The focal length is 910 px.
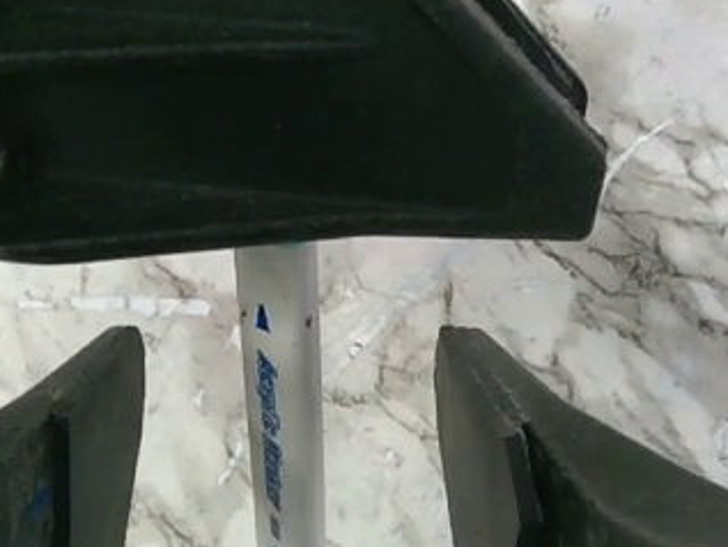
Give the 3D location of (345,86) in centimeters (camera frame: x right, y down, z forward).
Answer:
(-0.2, -2.2, 10.3)

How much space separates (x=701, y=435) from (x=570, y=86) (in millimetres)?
156

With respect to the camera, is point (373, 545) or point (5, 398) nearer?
point (373, 545)

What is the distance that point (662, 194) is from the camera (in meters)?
0.265

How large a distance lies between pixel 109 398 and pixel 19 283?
10.15 inches

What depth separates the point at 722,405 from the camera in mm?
257

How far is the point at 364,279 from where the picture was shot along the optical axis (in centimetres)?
30.0

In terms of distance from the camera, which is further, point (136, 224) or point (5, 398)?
point (5, 398)

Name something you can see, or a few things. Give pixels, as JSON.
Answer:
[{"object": "white pen", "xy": [281, 458]}]

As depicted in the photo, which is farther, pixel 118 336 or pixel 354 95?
pixel 118 336

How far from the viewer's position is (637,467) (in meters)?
0.089

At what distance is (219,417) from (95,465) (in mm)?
207

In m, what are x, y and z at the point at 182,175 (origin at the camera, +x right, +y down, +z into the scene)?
(-0.022, -0.012, 0.109)

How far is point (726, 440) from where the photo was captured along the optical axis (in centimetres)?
25.6

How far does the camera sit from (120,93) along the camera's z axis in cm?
10.3

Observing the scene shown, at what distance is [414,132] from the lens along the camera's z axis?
107 mm

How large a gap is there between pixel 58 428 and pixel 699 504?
0.217 ft

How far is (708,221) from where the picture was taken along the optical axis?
26.0cm
